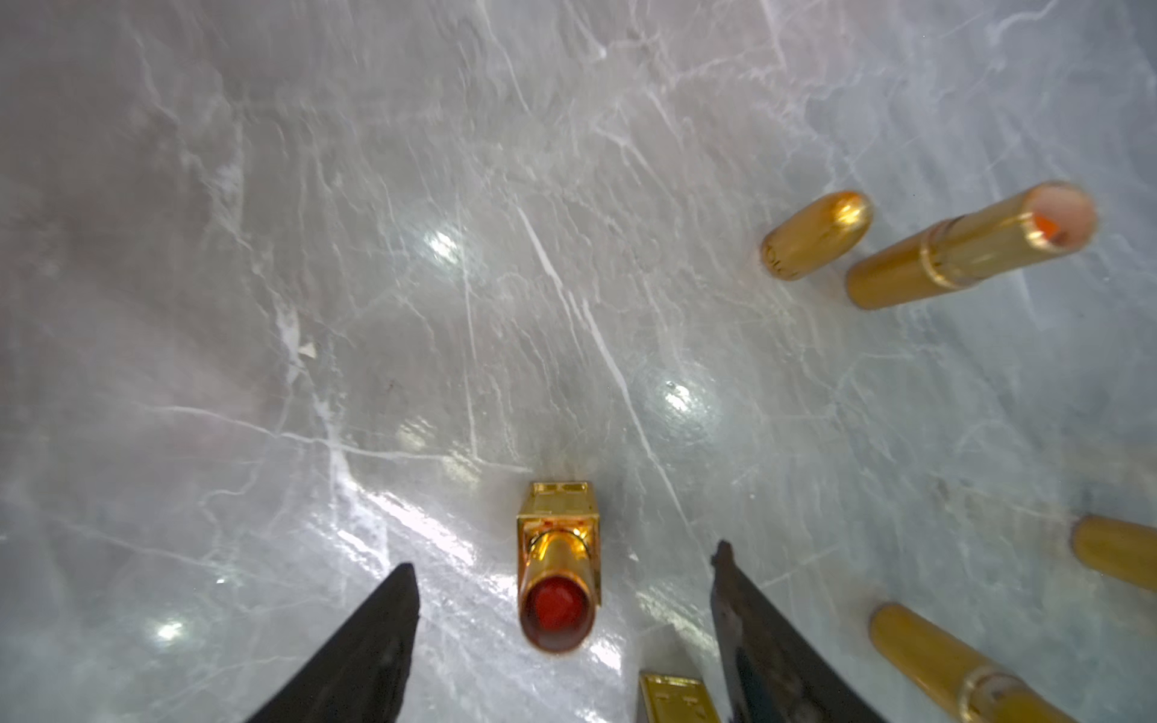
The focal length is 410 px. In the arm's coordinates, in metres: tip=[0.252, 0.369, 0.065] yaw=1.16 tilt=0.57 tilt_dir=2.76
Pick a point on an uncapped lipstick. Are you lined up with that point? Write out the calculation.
Uncapped lipstick: pixel (557, 582)
Going straight down, the gripper lands at: (568, 584)
Error right in the picture ≈ -0.003 m
Error up in the picture ≈ 0.003 m
Picture right, in the arm's axes = (cos(yaw), sin(yaw)) = (cos(1.16), sin(1.16)) = (0.399, 0.917)
Picture up, in the arm's axes = (-sin(yaw), cos(yaw)) = (-0.917, 0.399)
Move = error right × picture right + error up × picture up = -0.003 × (0.399, 0.917) + 0.003 × (-0.917, 0.399) = (-0.004, -0.002) m
Goal = tip + move = (0.252, 0.369) + (-0.004, -0.002) = (0.248, 0.367) m
Distance to move = √((-0.004)² + (-0.002)²) = 0.004 m
Lined up (within 0.02 m)? 0.004 < 0.02, so yes
